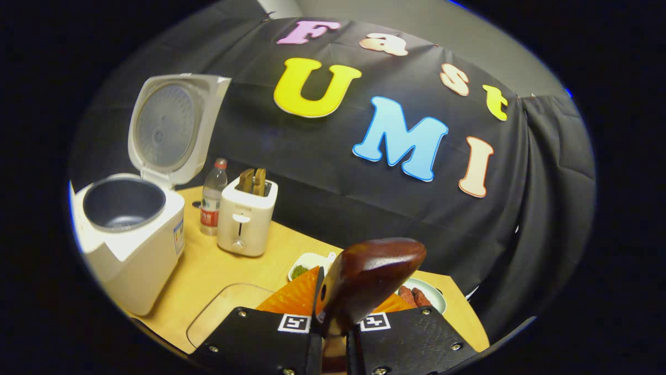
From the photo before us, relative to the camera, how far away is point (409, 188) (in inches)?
25.15

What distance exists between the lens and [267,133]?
621 millimetres

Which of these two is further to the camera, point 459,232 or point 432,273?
point 459,232

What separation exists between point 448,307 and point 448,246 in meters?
0.384

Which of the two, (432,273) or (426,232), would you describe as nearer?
(432,273)

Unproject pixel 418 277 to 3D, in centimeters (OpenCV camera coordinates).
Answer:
(28.6, 33.7, 47.0)

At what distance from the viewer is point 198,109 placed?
7.83 inches

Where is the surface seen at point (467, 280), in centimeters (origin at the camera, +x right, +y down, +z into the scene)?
(66.8, 50.8, 56.1)

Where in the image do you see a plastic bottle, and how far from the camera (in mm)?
[211,196], 335 mm

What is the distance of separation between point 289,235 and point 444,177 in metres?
0.641

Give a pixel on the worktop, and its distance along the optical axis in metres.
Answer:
(215,272), 0.262 metres

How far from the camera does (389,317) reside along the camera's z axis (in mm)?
60

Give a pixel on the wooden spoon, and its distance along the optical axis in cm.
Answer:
(364, 280), 4.4 cm

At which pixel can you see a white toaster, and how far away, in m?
[247, 214], 0.321 m

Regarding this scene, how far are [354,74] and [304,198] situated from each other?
60.1 centimetres

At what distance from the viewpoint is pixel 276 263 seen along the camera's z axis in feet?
1.240

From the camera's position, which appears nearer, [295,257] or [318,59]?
[295,257]

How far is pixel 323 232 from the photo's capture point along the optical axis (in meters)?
0.681

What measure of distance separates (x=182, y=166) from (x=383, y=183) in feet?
2.019

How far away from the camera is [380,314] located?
63 mm

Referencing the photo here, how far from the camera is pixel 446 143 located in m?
0.610
